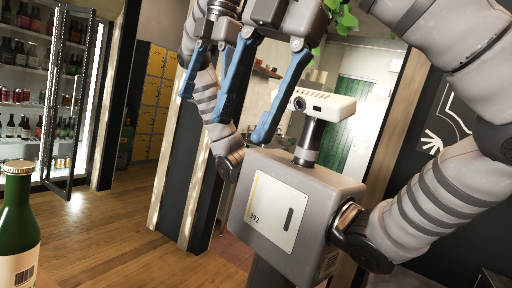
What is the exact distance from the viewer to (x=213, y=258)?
231.2 cm

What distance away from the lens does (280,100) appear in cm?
31.0

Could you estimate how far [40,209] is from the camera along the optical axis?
236.4 centimetres

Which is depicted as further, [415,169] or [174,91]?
[174,91]

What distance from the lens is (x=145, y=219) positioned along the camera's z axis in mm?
2634

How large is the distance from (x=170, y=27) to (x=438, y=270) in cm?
435.8

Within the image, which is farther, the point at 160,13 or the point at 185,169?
the point at 160,13

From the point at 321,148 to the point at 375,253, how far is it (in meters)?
4.786

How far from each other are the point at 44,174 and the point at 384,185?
313.6cm

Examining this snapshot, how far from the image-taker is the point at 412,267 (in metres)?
1.514

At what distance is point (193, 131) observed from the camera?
2243mm

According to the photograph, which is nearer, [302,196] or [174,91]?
[302,196]

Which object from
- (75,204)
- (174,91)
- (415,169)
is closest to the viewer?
(415,169)

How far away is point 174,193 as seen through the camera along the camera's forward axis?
237.5cm

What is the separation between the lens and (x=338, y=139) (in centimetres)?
502.9

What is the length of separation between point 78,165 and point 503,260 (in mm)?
3695

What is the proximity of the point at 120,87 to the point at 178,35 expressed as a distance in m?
1.928

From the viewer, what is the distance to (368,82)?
4.744 meters

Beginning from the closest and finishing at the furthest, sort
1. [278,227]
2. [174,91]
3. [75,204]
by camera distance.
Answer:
[278,227], [174,91], [75,204]

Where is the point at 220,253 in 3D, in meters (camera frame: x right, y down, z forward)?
(-0.325, 1.002, 2.406)

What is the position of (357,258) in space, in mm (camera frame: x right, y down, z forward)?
(218, 246, 565)

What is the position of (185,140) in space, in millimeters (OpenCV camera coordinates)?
(-614, -30, 2289)

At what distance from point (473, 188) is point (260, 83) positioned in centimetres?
316.1
